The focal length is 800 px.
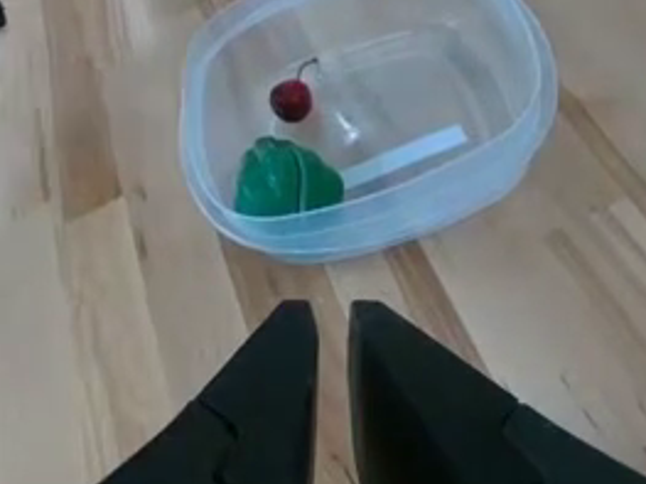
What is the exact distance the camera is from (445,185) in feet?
1.102

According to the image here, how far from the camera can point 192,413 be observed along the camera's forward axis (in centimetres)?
7.2

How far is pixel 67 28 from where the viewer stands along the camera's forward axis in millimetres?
543

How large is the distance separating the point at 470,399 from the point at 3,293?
38.8 centimetres

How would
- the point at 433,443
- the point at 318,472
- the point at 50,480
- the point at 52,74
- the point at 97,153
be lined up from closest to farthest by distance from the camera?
the point at 433,443 < the point at 318,472 < the point at 50,480 < the point at 97,153 < the point at 52,74

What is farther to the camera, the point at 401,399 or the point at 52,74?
the point at 52,74

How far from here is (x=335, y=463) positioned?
1.045ft

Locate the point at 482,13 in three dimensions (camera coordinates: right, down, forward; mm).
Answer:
(83, -120, 416)

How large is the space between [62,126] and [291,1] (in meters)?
0.163

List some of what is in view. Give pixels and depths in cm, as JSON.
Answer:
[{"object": "small dark-red cherry", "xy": [291, 101], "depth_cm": 40.8}]

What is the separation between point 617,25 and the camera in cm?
39.8

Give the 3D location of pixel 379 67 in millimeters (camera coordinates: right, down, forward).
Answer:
(30, -94, 428)

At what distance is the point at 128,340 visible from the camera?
14.88 inches

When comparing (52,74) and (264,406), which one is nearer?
(264,406)

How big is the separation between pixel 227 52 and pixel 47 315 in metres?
0.169

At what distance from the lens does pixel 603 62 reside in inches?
15.28

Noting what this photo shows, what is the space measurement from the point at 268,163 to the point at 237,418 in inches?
11.47

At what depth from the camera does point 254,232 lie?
34.8 centimetres
